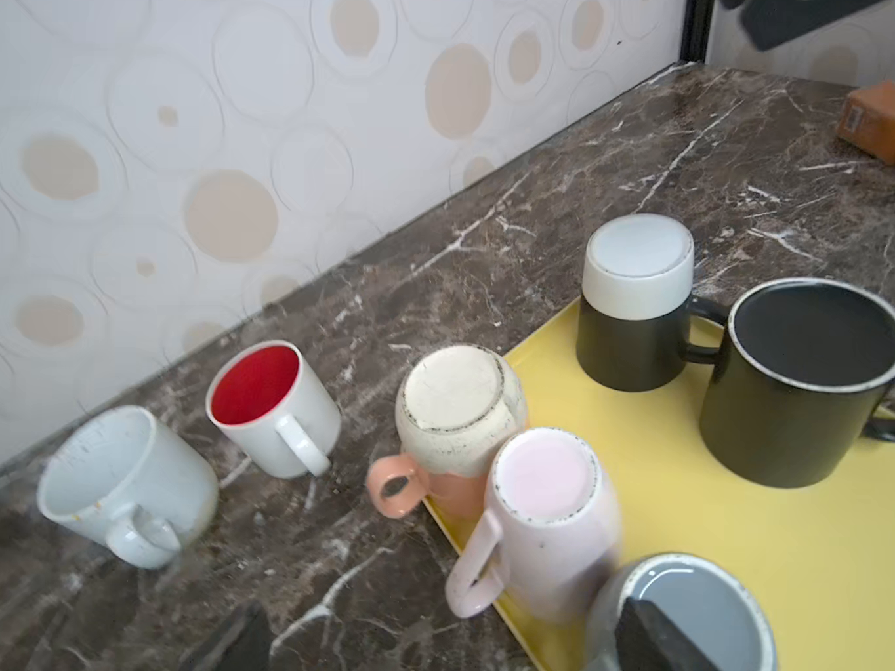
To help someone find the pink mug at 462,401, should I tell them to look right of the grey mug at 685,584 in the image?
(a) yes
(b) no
b
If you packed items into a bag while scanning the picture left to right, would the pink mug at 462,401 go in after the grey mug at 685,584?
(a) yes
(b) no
b
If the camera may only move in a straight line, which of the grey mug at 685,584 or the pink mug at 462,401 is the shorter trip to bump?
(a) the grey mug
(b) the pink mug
a
